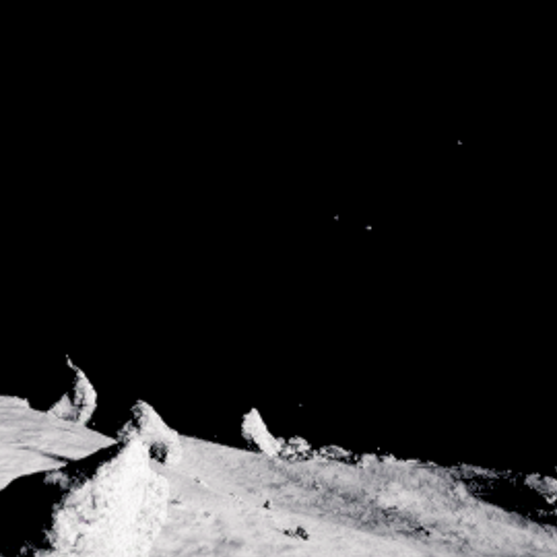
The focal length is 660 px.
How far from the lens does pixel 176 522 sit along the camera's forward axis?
16370 millimetres

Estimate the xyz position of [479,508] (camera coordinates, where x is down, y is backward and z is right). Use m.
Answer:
(16.38, -42.46, 13.95)

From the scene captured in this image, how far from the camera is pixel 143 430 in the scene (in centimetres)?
2809

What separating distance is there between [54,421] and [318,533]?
941 centimetres

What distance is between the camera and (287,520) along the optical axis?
20.3m

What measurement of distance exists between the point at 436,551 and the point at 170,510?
40.4ft

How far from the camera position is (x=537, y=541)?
33.7m

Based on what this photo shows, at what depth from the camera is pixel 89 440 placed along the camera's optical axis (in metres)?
22.5

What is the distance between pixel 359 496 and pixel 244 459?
9.11 metres

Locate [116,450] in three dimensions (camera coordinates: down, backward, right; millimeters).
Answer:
(2876, -10859, -2463)

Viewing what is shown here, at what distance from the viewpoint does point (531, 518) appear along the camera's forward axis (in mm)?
40812

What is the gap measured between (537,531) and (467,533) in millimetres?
7569

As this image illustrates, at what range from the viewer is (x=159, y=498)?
1177 cm

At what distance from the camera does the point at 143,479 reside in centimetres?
1133

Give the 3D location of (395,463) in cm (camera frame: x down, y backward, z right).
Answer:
(1560, -5162, 961)

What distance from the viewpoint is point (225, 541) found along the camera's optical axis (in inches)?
633
